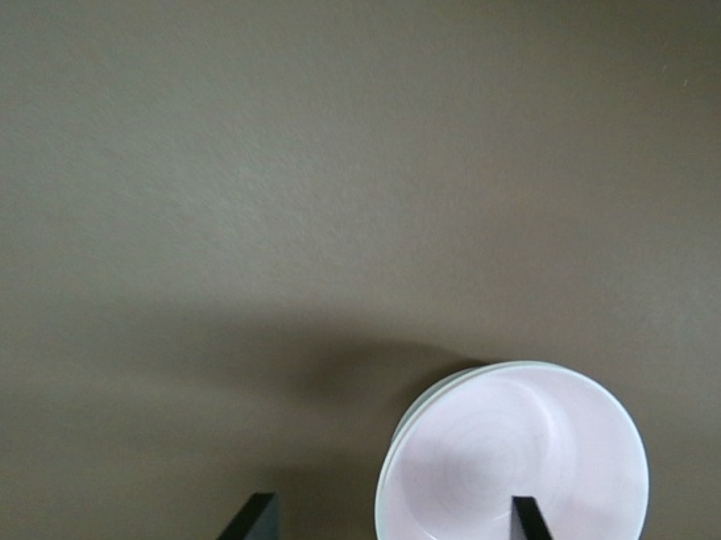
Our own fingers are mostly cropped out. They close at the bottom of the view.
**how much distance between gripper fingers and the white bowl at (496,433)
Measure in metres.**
It measures 0.095 m.

